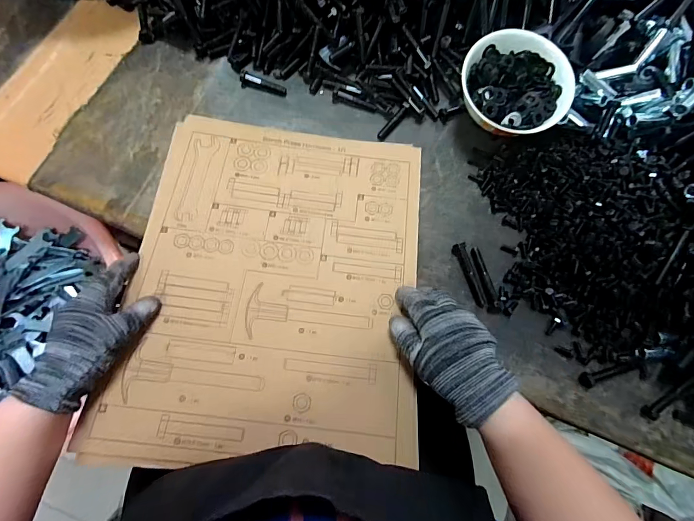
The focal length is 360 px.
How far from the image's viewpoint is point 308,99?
19.11 inches

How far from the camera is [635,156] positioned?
424 millimetres

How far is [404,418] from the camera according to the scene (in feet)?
1.12

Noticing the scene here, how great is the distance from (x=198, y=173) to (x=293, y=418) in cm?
29.7

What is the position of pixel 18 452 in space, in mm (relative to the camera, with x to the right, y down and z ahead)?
(-250, 146, 275)

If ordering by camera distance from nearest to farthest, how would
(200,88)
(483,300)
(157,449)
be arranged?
(157,449), (483,300), (200,88)

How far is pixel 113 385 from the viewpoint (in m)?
0.34

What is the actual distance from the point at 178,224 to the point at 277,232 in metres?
0.11

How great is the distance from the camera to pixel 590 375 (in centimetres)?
40.0

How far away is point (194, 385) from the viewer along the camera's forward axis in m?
0.34

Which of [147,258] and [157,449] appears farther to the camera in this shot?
[147,258]

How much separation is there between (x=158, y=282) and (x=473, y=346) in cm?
31.7

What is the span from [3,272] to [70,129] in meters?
0.27

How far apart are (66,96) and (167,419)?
42.5 cm

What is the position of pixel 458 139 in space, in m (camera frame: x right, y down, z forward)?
(0.152, -0.164, 0.490)

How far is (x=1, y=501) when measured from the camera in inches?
10.46

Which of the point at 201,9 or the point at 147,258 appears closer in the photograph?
the point at 147,258

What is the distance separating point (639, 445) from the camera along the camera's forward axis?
0.40 metres

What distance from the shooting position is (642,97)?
1.495ft

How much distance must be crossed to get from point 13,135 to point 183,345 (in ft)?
1.13

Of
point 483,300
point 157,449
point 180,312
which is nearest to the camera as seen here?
point 157,449

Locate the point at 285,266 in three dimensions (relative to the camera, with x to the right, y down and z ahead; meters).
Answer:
(-0.067, 0.006, 0.399)
